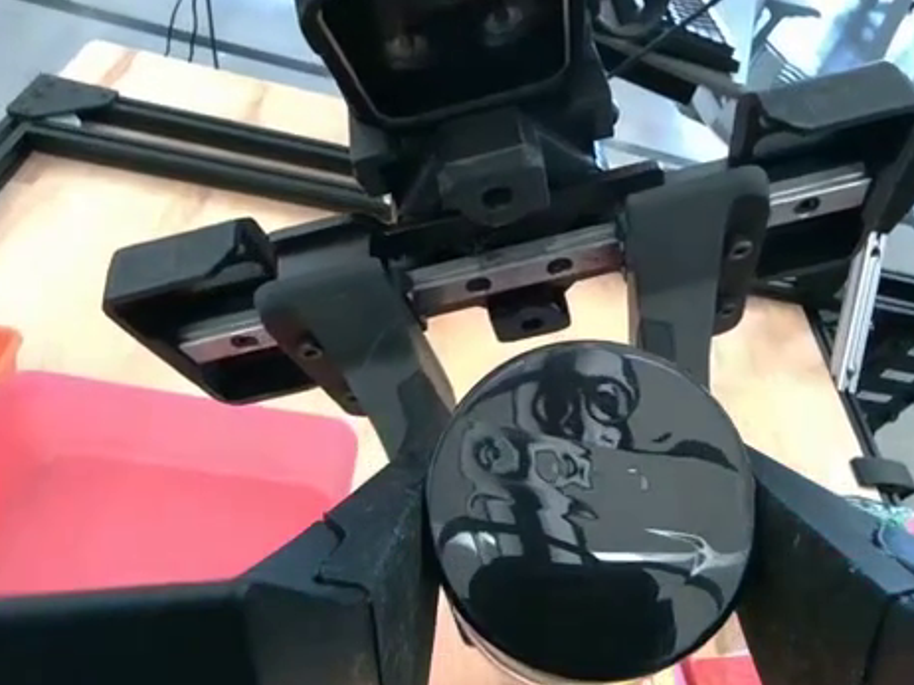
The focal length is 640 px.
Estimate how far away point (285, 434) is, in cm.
36.8
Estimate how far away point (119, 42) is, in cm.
202.5
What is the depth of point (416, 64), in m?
0.125
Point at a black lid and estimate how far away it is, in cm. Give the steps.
Pixel: (592, 476)
Edges: (428, 512), (752, 512)
Span in the image = 752 - 428 = 324 px
Actual span ≈ 4.1 cm
Distance from the camera = focal length * actual span / span in the image = 640 * 4.1 / 324 = 8.1 cm
